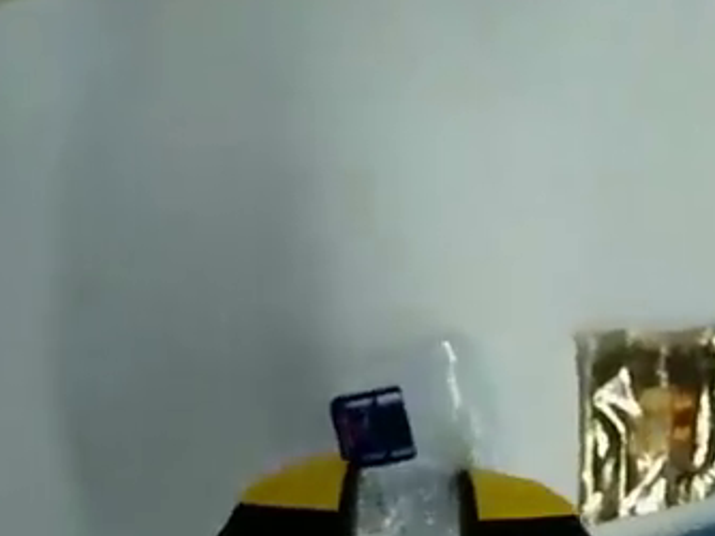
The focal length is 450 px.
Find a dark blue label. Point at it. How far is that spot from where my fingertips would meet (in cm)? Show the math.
Where the fingertips would meet: at (441, 444), depth ≈ 12.8 cm
Dark blue label: at (375, 423), depth ≈ 11.9 cm
Ahead = object depth - fingertip depth = 11.9 - 12.8 = -0.9 cm
Right of the fingertips ≈ -1.9 cm
Down from the fingertips ≈ -1.0 cm
Total distance = √(ahead² + right² + down²) = √((-0.9)² + (-1.9)² + (-1.0)²) = 2.3 cm
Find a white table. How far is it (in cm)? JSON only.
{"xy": [332, 153], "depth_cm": 14.2}
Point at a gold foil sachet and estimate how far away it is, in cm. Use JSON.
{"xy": [653, 414], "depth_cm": 12.7}
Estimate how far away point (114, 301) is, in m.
0.129
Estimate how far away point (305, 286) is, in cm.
13.3
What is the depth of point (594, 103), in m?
0.151
